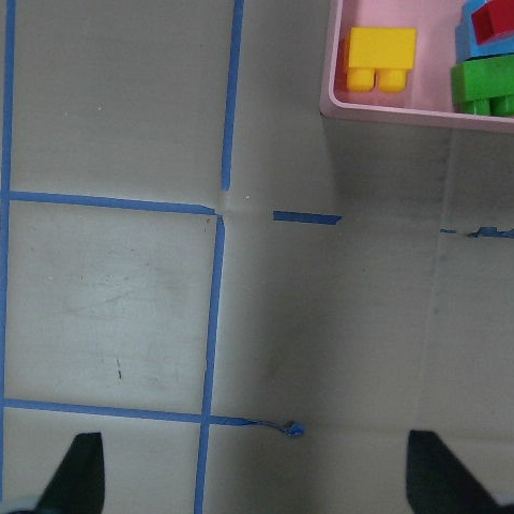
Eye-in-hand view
In this wrist-cam shot, is the yellow block at pixel (383, 53) on the left or the right side of the fingers? right
